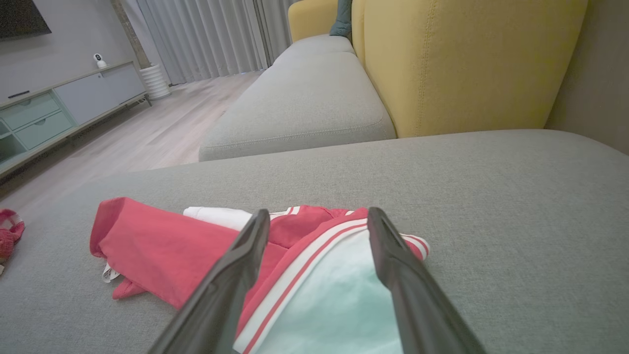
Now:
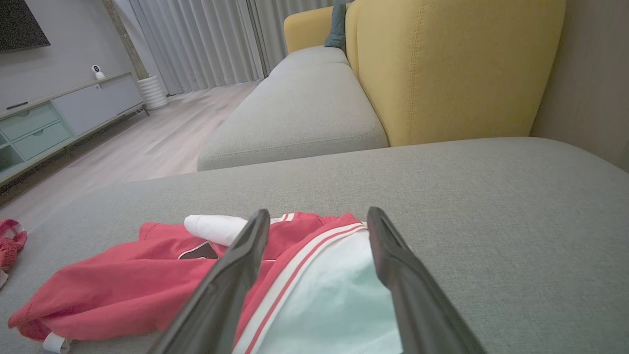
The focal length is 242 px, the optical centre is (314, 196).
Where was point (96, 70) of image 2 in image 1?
[98, 58]
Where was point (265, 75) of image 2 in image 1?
[269, 65]
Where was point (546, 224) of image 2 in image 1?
[569, 223]
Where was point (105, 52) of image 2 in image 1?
[107, 41]
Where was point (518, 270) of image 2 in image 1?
[541, 272]
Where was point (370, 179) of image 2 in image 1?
[379, 171]
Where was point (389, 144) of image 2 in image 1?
[397, 135]
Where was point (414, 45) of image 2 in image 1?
[427, 30]
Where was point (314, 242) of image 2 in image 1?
[323, 237]
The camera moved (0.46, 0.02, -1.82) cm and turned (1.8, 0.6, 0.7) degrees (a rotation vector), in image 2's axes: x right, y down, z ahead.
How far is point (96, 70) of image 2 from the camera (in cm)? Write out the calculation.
Match in image 1: (98, 58)
Lens distortion: too large to triangulate
Depth by eye ≈ 251.1 cm
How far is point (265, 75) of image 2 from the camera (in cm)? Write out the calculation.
Match in image 1: (269, 65)
Lens distortion: small
With the camera's turn undone = (269, 65) rotated by (-1.8, -0.6, -0.7) degrees = (266, 75)
Shift in x = 266 − 265 = 1 px, too small to triangulate
Depth by eye ≈ 355.7 cm
